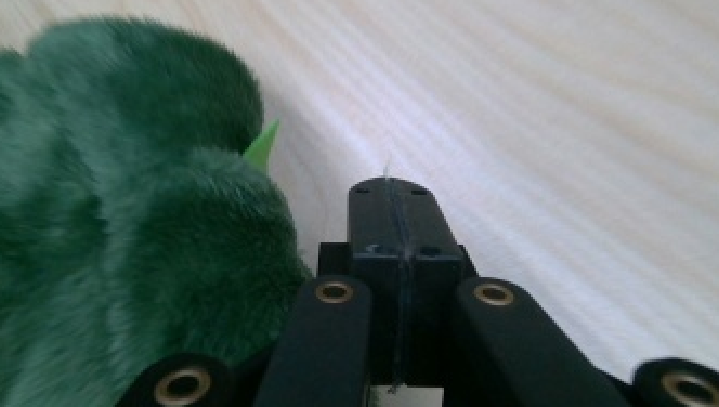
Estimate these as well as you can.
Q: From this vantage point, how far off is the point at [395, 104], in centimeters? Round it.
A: 17 centimeters
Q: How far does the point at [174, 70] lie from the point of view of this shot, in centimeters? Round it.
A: 11 centimeters
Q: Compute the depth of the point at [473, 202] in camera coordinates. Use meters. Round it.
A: 0.15 meters
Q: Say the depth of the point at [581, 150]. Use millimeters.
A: 158 millimeters
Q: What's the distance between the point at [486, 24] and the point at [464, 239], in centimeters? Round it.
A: 9 centimeters
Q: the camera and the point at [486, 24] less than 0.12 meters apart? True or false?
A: false
